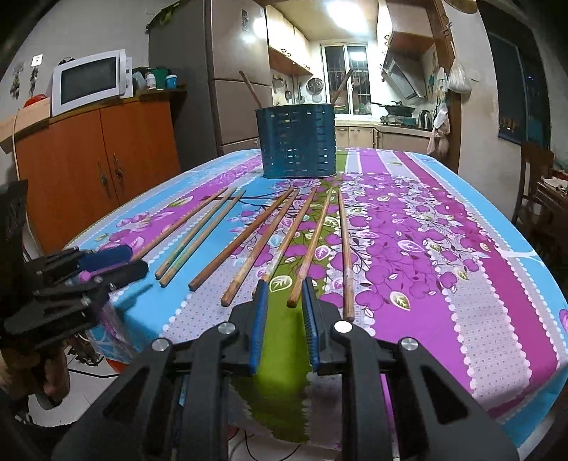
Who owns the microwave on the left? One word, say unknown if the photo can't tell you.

Unknown

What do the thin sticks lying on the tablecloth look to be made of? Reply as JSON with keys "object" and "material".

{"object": "sticks", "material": "wood"}

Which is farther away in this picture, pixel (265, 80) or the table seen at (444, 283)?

Between pixel (265, 80) and the table seen at (444, 283), the greater distance from the camera belongs to pixel (265, 80).

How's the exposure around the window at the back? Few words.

Bright, somewhat overexposed

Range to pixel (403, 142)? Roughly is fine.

From where the picture was taken, pixel (403, 142) is about 142 centimeters away.

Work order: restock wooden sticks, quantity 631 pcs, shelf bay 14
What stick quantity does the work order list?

The work order lists 631 pcs.

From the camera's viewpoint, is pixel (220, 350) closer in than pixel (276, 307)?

yes

